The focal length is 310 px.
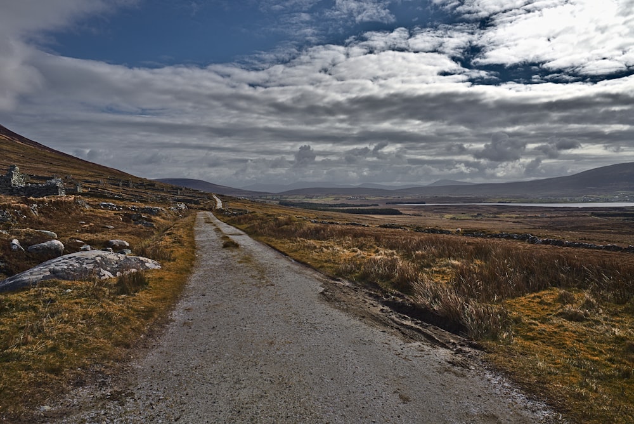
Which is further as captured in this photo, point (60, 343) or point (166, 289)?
point (166, 289)

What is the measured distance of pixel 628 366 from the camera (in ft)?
22.8

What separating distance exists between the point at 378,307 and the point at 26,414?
993 cm

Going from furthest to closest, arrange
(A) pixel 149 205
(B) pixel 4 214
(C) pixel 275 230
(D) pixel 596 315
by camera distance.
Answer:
(A) pixel 149 205 → (C) pixel 275 230 → (B) pixel 4 214 → (D) pixel 596 315

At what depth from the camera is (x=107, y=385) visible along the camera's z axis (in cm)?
634

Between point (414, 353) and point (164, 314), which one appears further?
point (164, 314)

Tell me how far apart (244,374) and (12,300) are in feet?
26.6

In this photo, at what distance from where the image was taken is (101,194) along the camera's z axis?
74812 mm

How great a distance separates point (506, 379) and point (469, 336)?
7.48 feet

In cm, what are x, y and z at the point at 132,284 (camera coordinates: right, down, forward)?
(-756, 295, 1290)

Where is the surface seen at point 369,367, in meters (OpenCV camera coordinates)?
(1.23, 3.62, 7.31)

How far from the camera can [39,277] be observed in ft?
38.7

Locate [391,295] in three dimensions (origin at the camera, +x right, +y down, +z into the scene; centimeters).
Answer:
(318, 356, 1341)

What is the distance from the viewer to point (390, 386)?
654cm

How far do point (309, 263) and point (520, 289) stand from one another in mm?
11783

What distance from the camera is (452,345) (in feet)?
28.5

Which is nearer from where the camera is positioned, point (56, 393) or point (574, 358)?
point (56, 393)

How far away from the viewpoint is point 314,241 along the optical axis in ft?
96.2

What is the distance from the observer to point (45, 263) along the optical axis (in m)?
13.4

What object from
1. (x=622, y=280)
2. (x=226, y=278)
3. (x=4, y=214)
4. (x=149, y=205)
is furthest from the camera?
(x=149, y=205)

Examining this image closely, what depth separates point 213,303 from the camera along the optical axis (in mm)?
12242

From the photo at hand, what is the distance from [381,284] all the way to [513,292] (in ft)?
17.5

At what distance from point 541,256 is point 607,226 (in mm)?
89015
